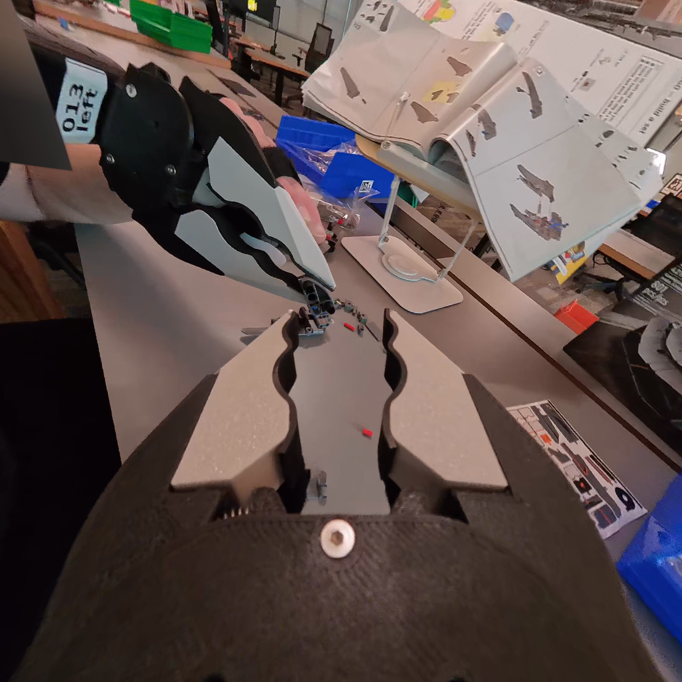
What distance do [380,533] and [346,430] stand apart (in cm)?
24.6

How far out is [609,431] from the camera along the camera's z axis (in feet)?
1.35

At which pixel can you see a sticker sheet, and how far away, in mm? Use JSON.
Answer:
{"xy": [575, 465], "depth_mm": 347}

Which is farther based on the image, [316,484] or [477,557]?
[316,484]

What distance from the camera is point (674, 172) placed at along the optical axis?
452.5 centimetres

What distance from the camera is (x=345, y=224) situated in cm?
60.1

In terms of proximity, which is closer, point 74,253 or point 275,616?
point 275,616

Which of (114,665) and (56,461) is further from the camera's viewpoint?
(56,461)

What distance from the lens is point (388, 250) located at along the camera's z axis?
576 mm

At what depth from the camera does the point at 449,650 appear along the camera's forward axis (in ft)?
0.13

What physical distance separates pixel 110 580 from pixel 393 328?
0.10 metres

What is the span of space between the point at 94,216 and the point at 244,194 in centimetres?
28.5

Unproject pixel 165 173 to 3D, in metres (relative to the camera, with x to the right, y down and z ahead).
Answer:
(-0.103, -0.099, 0.168)

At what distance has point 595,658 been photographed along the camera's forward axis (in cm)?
3.8

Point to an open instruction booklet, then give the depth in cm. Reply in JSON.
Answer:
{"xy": [516, 140], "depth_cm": 36.5}

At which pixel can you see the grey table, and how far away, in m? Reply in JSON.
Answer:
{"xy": [166, 302], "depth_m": 0.331}

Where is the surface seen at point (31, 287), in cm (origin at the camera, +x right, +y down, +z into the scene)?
(-69.8, -12.1, 64.4)

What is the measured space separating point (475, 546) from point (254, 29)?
293.92 inches

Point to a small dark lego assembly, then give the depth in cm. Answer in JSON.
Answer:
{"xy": [315, 304], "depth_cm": 17.3}

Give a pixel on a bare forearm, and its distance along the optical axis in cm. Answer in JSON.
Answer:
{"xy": [55, 195], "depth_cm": 30.4}

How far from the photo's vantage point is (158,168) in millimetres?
168

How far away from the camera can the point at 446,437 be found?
0.237 ft

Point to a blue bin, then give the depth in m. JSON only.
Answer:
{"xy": [653, 553], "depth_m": 0.244}
